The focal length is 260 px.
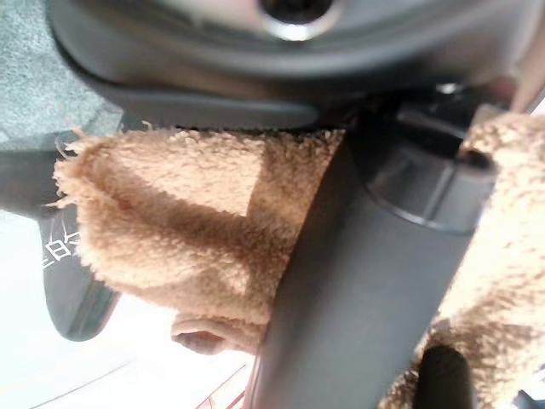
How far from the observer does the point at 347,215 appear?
0.180ft

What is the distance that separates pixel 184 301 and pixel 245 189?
38 millimetres

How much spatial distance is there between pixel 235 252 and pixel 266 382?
0.118 feet

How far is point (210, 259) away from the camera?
0.075 metres

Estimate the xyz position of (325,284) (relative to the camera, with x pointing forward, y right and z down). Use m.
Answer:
(0.060, 0.009, 0.016)

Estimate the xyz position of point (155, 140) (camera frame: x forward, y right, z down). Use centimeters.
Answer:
(7.4, -3.7, -2.2)

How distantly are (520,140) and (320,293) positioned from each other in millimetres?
59

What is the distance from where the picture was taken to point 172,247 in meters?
0.075

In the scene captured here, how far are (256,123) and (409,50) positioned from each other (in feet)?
0.111

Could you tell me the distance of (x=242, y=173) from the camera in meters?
0.072

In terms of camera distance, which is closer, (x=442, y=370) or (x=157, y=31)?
(x=157, y=31)

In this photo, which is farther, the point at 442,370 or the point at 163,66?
the point at 442,370

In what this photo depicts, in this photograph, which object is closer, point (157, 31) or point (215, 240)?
point (157, 31)

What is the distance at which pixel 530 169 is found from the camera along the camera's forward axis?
0.062 m

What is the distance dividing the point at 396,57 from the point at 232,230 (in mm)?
57

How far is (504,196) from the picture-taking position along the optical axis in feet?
0.213

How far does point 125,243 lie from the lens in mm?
73

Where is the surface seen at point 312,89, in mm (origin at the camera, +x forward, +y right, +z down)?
(54, 6, -26)

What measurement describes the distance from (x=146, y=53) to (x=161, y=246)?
0.049 meters

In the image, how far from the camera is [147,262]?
0.073 metres

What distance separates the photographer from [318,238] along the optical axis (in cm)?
6.0
